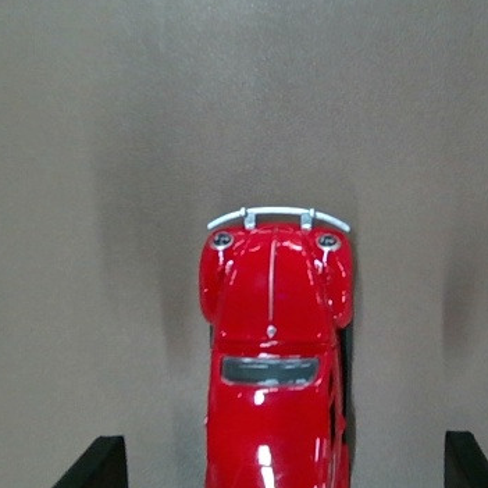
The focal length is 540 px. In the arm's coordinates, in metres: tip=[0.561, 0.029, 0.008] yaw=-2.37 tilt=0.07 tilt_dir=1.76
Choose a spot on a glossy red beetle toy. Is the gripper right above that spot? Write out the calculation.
Glossy red beetle toy: pixel (277, 275)
Going straight down, the gripper lands at: (288, 444)
Gap right in the image ≈ -0.001 m
Gap up in the image ≈ 0.055 m
Image right, in the arm's axes = (cos(yaw), sin(yaw)) = (cos(-2.37), sin(-2.37)) = (-0.717, -0.697)
Image up, in the arm's axes = (-sin(yaw), cos(yaw)) = (0.697, -0.717)
Move = gap right × image right + gap up × image up = -0.001 × (-0.717, -0.697) + 0.055 × (0.697, -0.717) = (0.039, -0.039) m
New position = tip + move = (0.561, 0.029) + (0.039, -0.039) = (0.600, -0.010) m
Length of the move = √(0.039² + (-0.039)²) = 0.055 m
Lined up (within 0.02 m)? 0.055 ≥ 0.02, so no
